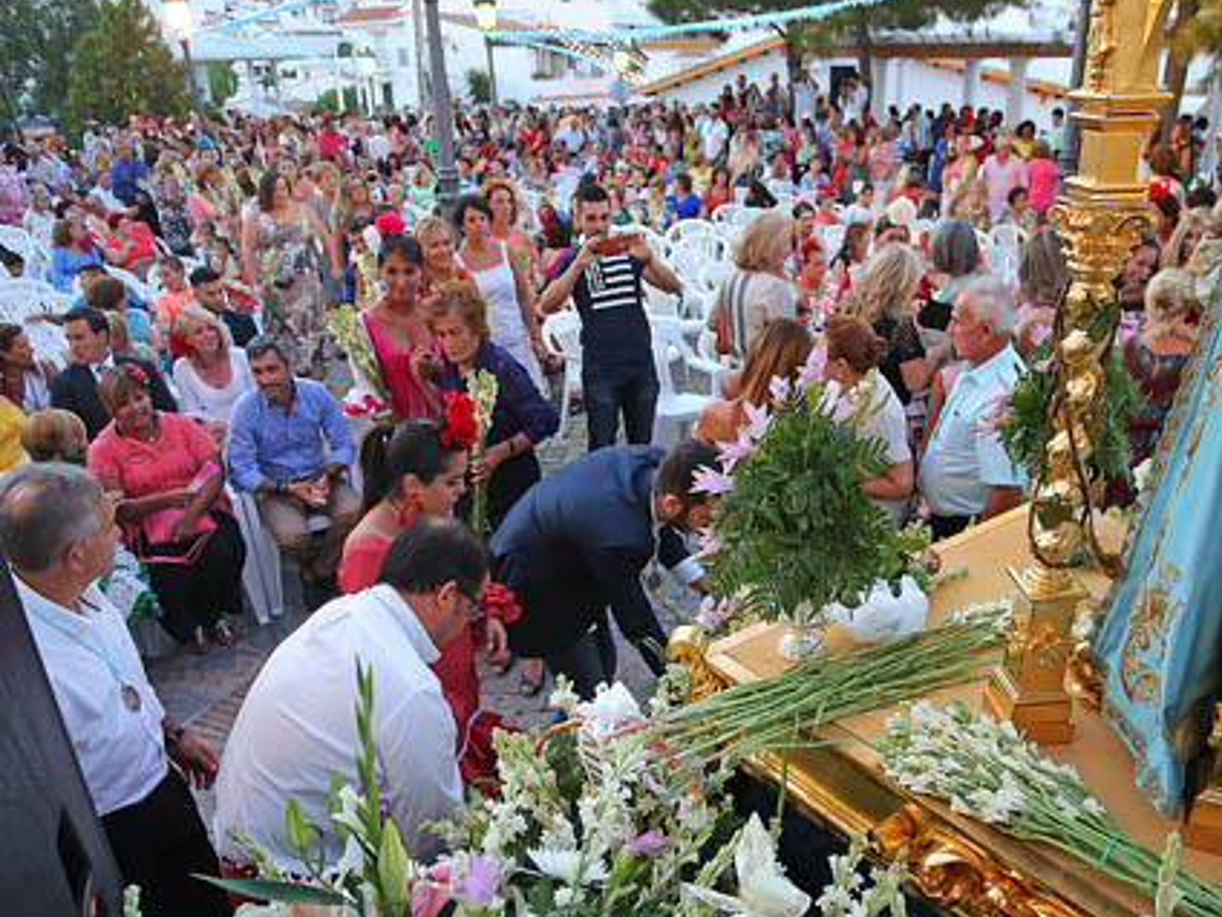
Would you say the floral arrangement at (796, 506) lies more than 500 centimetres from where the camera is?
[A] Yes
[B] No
B
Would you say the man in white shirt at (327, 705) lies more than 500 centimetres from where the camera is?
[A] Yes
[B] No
B
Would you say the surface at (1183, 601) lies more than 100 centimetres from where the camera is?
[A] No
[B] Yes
B
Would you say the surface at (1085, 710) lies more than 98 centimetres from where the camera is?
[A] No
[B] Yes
B
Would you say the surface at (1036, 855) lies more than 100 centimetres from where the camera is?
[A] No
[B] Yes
B
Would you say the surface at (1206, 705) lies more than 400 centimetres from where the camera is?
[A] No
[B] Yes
A
